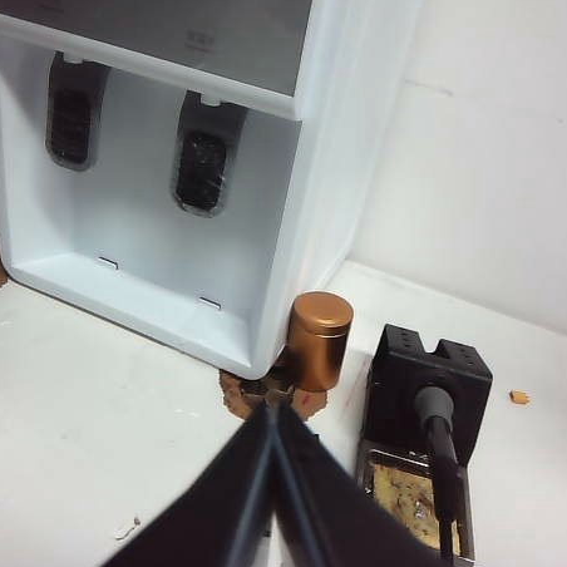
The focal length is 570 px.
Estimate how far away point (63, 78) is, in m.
0.388
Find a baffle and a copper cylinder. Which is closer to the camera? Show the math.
Baffle: pixel (203, 168), depth: about 37.0 cm
Copper cylinder: pixel (317, 340), depth: about 41.8 cm
Comparison: 37.0 < 41.8
Answer: baffle
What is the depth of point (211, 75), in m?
0.326
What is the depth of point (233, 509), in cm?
7.4
